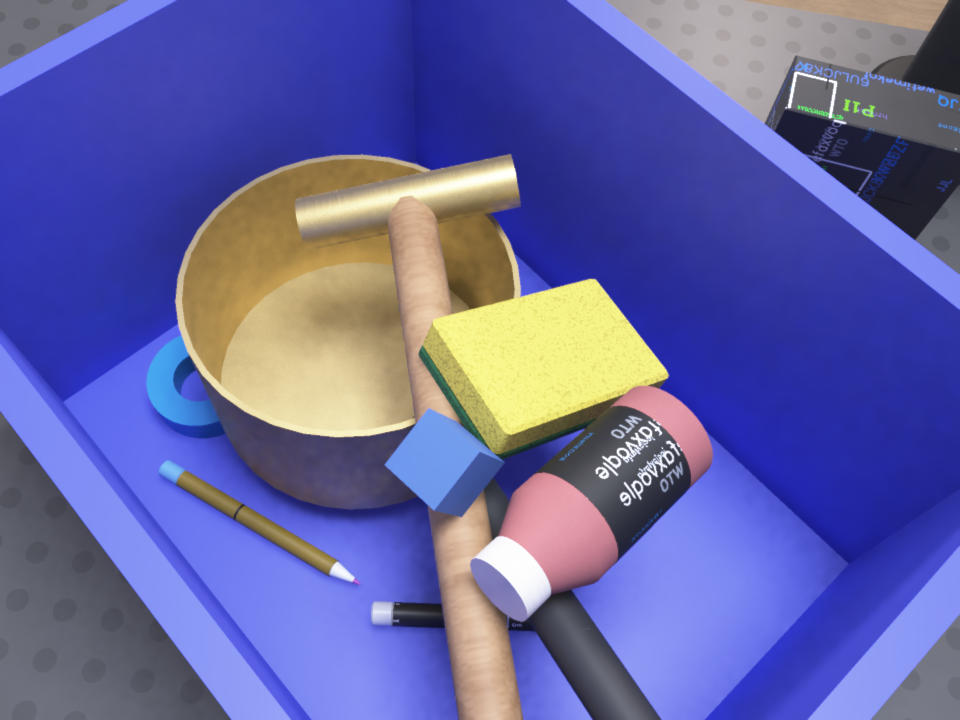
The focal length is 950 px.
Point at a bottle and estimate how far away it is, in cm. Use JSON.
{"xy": [593, 501], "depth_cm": 35.5}
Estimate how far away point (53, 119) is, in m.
0.412
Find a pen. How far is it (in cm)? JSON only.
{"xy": [255, 521], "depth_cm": 52.1}
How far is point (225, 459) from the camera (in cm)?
54.7
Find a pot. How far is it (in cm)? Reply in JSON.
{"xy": [348, 368], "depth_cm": 55.1}
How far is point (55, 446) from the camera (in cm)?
31.8
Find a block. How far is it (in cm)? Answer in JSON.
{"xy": [444, 464], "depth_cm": 36.7}
